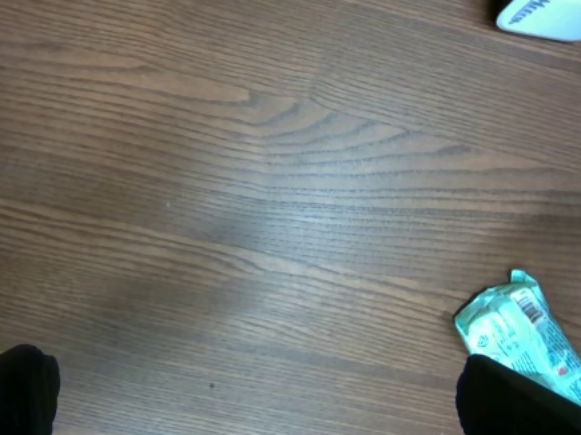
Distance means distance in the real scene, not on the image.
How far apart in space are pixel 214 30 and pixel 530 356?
352 millimetres

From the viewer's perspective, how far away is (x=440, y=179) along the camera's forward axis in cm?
36.7

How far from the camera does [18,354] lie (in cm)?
8.2

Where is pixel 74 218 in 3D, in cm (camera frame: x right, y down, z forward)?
(-16.4, 0.0, 31.5)

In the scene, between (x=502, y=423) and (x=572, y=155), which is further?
(x=572, y=155)

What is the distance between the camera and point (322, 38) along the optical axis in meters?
0.349

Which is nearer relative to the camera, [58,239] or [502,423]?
[502,423]

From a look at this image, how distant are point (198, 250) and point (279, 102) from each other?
133 mm

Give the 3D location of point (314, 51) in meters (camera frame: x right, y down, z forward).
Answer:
(0.019, -0.132, 0.348)

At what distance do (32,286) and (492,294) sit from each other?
1.184 ft

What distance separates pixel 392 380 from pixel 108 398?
0.225m

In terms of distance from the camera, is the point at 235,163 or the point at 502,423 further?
the point at 235,163

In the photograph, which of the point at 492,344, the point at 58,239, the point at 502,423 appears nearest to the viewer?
the point at 502,423

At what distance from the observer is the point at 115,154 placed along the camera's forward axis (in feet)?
1.051

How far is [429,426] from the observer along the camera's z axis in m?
0.367

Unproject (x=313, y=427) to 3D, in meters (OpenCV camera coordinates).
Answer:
(0.018, 0.169, 0.349)

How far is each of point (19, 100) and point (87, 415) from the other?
9.65 inches

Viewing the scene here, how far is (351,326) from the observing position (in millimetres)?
354

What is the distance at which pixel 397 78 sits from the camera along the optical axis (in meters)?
0.360

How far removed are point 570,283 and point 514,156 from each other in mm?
119

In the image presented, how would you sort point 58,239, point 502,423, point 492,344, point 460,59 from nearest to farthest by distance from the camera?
1. point 502,423
2. point 58,239
3. point 492,344
4. point 460,59

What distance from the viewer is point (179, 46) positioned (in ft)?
1.079

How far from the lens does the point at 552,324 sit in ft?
1.172
